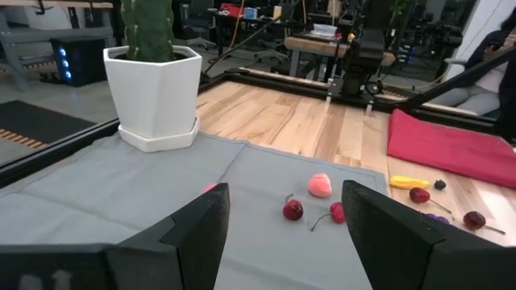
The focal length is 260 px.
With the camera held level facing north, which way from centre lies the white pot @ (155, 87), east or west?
west
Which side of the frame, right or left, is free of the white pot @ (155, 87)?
right
